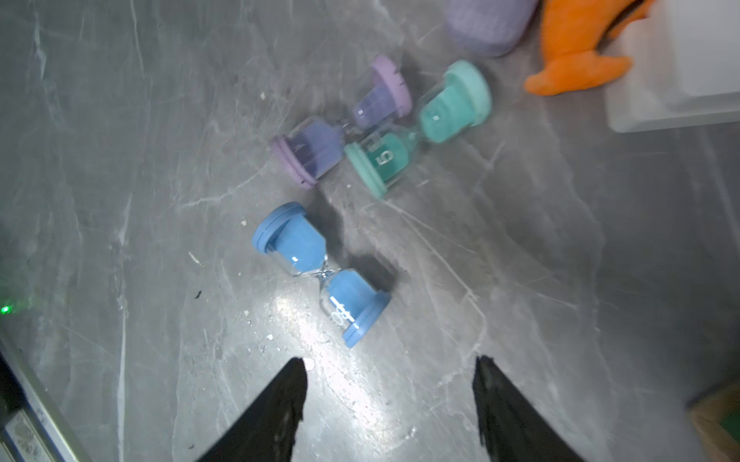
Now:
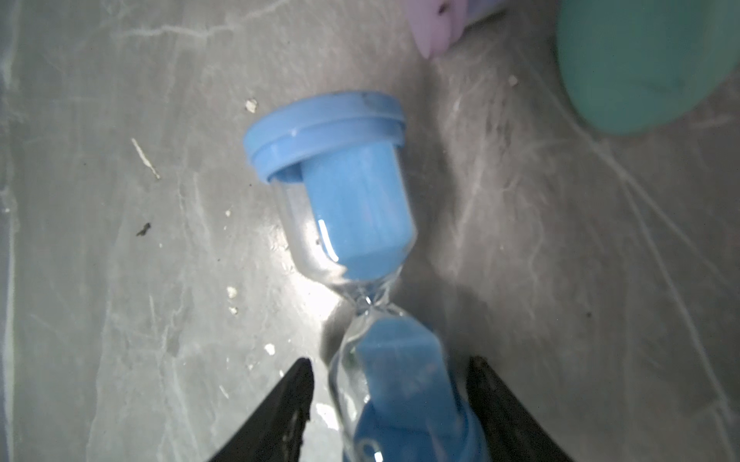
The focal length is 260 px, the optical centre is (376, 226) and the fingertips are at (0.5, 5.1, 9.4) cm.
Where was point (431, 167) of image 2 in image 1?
[326, 227]
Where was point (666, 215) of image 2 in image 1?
[420, 221]
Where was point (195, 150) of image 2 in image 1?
[220, 249]
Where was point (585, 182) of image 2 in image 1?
[386, 217]
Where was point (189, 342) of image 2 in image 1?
[227, 348]
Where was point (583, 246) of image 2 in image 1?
[394, 243]
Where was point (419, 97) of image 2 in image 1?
[315, 200]
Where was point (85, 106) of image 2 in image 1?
[164, 243]
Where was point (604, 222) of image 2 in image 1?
[398, 230]
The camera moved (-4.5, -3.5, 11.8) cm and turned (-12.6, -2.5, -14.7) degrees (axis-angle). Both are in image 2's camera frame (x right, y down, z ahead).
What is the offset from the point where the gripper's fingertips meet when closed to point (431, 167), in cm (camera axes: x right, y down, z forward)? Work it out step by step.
In image 1: (326, 227)
Lens distortion: small
Without the rotation = (326, 227) rotated by (12.6, 2.5, 14.7) degrees = (345, 158)
Disparity in x = 345 − 431 = -86 px
Pixels from centre = 345 − 376 = -31 px
Depth = (focal length × move right − pixels from centre × move ahead) ÷ disparity = (260 × (-4.5) − (-31) × 11.8) ÷ (-86) = (-1170 − (-365.8)) ÷ (-86) = -804.2 ÷ (-86) = 9.4 cm
Right of the camera = (x − centre x) × depth ÷ focal length = (431 − 376) × 9.4 ÷ 260 = 2.0 cm
Down from the camera = (y − centre y) × depth ÷ focal length = (167 − 226) × 9.4 ÷ 260 = -2.1 cm
From the fingertips = (right, down, depth) − fingertips = (2.0, -2.1, 9.4) − (0.5, 5.1, 9.4) = (1.5, -7.2, 0.0) cm
Between the fingers? no
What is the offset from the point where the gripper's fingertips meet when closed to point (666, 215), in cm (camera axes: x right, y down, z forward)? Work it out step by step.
In image 1: (420, 221)
Lens distortion: small
Without the rotation = (420, 221) rotated by (12.6, 2.5, 14.7) degrees = (440, 176)
Disparity in x = 440 − 666 = -226 px
Pixels from centre = 440 − 376 = 64 px
Depth = (focal length × move right − pixels from centre × move ahead) ÷ disparity = (260 × (-4.5) − 64 × 11.8) ÷ (-226) = (-1170 − 755.2) ÷ (-226) = -1925.2 ÷ (-226) = 8.5 cm
Right of the camera = (x − centre x) × depth ÷ focal length = (666 − 376) × 8.5 ÷ 260 = 9.5 cm
Down from the camera = (y − centre y) × depth ÷ focal length = (215 − 226) × 8.5 ÷ 260 = -0.4 cm
From the fingertips = (right, down, depth) − fingertips = (9.5, -0.4, 8.5) − (0.5, 5.1, 9.4) = (9.0, -5.5, -0.9) cm
Between the fingers? no
